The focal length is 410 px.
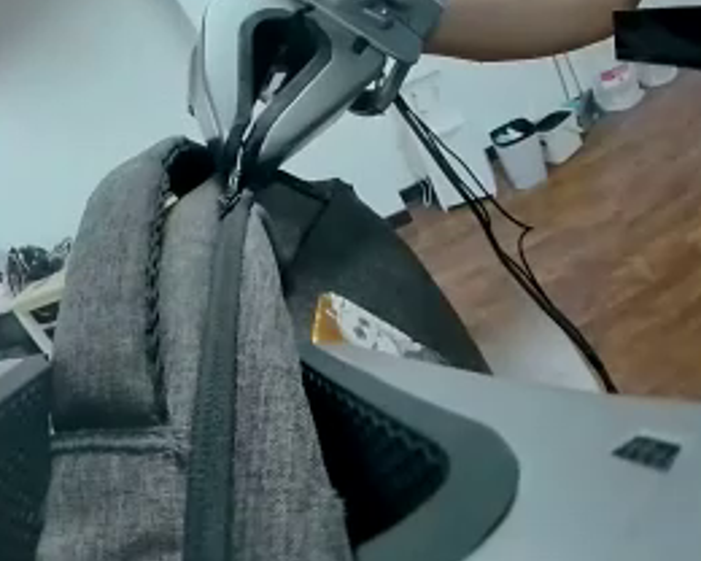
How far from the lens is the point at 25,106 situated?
1.928 meters

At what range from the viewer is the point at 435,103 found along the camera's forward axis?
2.293 meters

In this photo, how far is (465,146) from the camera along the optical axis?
8.016ft

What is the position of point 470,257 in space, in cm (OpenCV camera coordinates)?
(59.5, -9.9, 217.8)

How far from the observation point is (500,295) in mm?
1904

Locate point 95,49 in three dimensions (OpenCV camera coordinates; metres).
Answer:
(-1.494, -1.381, 1.861)

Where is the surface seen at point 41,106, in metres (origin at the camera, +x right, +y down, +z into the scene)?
(-1.978, -1.071, 1.959)

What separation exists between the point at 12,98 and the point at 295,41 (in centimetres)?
293.0

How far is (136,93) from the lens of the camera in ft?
6.827

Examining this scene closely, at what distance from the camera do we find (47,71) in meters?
1.843

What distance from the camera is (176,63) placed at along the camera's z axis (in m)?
2.043

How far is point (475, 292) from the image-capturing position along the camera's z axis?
77.76 inches

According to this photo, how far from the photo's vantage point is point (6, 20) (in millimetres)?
1571

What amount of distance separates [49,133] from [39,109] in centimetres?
19.1
